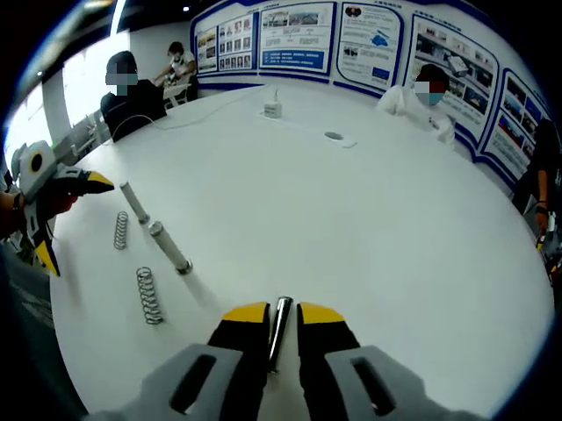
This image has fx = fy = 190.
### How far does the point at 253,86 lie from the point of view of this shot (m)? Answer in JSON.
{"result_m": 2.48}

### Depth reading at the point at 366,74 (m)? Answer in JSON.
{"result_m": 1.39}

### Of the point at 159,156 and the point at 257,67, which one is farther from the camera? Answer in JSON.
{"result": "point at 257,67"}

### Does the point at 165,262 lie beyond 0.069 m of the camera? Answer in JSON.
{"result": true}

